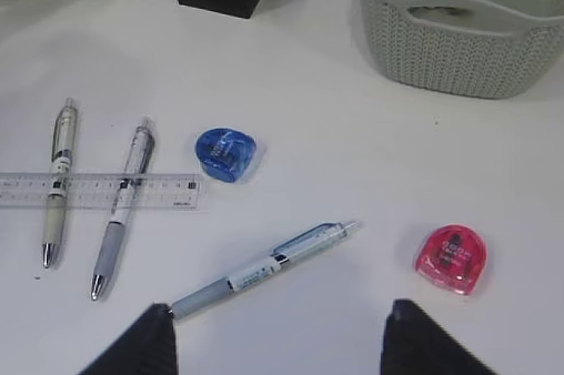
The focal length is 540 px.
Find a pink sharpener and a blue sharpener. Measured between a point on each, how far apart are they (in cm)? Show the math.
Pink sharpener: at (453, 259), depth ≈ 33.3 cm
Blue sharpener: at (224, 154), depth ≈ 38.8 cm
Offset in the image plane ≈ 16.1 cm
Depth offset = 38.8 - 33.3 = 5.5 cm
Total distance = √(offset in the image plane² + depth offset²) = √(16.1² + 5.5²) = 17.0 cm
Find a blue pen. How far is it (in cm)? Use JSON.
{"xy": [262, 272], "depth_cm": 35.0}
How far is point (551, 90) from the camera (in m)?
0.408
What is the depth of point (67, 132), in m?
0.424
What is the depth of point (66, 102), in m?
0.448
